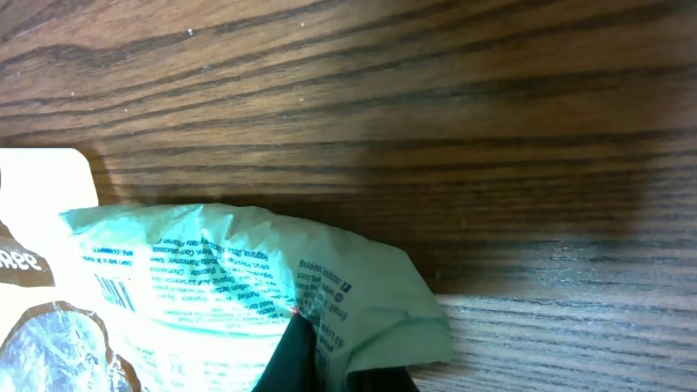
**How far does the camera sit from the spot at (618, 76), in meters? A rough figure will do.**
0.06 meters

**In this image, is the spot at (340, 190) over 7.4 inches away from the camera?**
No

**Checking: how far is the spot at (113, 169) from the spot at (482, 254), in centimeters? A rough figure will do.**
12 centimeters

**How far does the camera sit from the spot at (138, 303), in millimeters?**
121 millimeters

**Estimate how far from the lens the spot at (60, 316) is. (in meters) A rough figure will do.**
0.17 meters

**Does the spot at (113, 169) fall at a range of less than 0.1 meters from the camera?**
No

